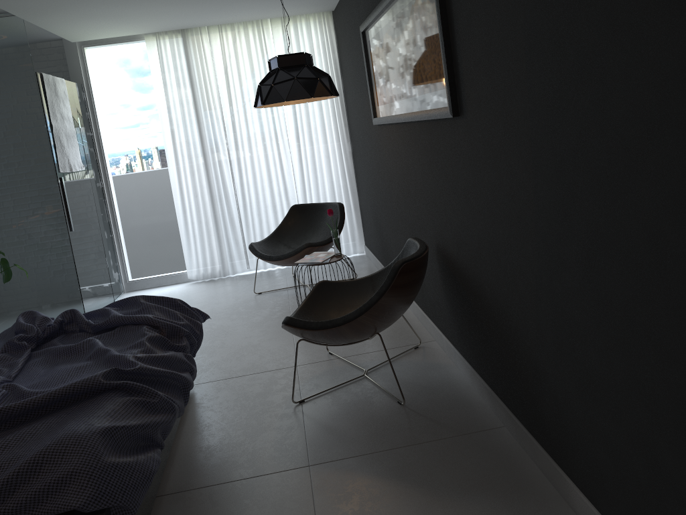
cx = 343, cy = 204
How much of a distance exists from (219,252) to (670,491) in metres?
5.04

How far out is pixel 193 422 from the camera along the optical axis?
2992mm

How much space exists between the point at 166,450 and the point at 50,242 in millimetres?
2751

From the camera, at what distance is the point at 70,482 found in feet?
5.84

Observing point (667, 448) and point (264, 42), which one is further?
point (264, 42)

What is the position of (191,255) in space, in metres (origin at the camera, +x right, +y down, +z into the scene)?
(-1.53, 0.52, 5.99)

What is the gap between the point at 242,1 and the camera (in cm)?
486

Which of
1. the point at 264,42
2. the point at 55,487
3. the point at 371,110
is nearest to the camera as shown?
the point at 55,487

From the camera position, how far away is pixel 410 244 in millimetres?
3326

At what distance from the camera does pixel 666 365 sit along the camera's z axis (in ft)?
4.45

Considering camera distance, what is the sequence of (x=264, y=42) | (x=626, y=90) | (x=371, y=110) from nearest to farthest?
(x=626, y=90)
(x=371, y=110)
(x=264, y=42)

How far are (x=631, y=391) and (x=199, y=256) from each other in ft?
16.5

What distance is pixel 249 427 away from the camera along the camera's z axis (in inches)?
112

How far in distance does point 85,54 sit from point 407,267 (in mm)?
4392

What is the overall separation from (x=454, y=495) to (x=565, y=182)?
1222 millimetres

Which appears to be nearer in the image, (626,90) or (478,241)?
(626,90)

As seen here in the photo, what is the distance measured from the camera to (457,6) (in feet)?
7.73

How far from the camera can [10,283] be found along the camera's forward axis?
15.5 feet

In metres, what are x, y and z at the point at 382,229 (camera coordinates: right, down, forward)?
(0.33, 0.21, 4.98)

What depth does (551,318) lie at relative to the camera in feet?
6.33

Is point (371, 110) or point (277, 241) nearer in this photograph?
point (371, 110)

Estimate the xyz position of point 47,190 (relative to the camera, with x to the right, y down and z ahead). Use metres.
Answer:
(-2.33, -0.11, 4.68)

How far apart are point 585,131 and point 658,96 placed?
31 centimetres
